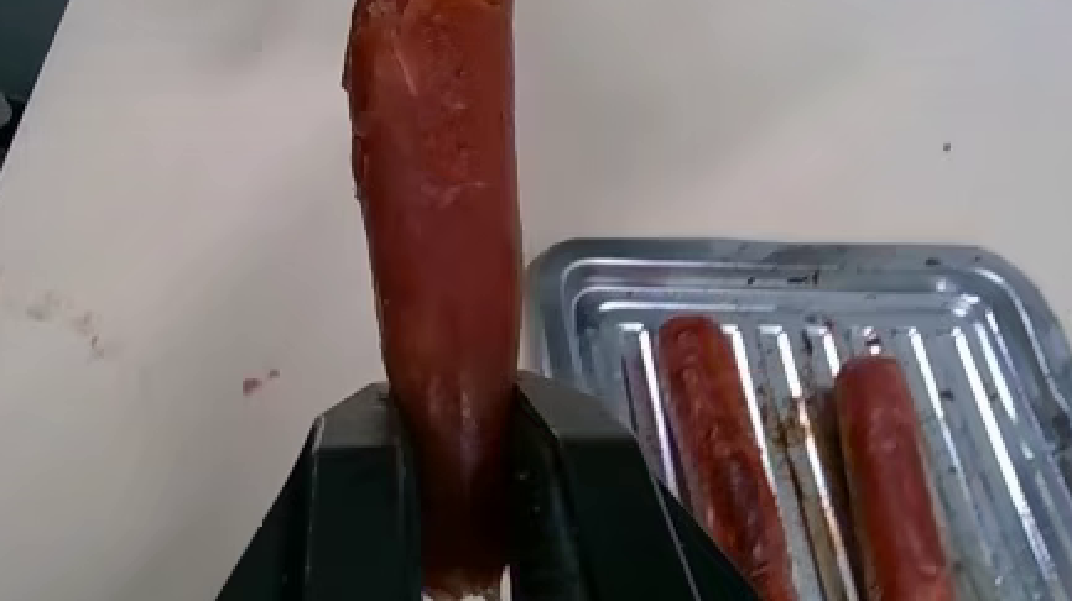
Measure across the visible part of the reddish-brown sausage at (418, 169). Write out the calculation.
True span ≈ 1.6 cm
Endpoints: (353, 170), (516, 169)
Span in the image = √((516 - 353)² + (170 - 169)²) = 163 px
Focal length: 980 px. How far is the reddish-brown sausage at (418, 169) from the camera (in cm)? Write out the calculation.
Depth = focal length · true span / span in the image = 980 · 1.6 / 163 = 9.6 cm
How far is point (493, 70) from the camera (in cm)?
9.6
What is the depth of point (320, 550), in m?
0.069
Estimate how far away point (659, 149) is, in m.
0.276
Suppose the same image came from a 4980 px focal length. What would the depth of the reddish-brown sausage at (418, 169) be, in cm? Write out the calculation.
Depth = focal length · true span / span in the image = 4980 · 1.6 / 163 = 48.9 cm
